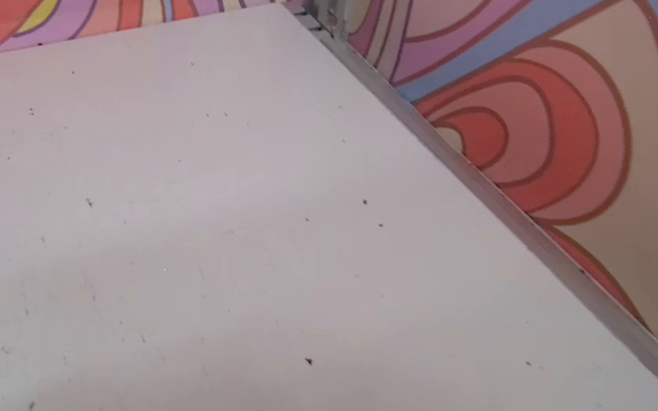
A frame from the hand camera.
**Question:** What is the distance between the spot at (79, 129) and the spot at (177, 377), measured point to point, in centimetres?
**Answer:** 18.0 centimetres

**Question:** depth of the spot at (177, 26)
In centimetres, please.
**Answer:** 41.5 centimetres

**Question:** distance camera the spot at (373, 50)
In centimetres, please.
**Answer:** 49.0 centimetres

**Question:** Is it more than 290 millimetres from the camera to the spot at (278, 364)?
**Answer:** No

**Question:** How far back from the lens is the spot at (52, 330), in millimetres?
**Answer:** 214 millimetres

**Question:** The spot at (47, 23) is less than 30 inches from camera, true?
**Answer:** Yes

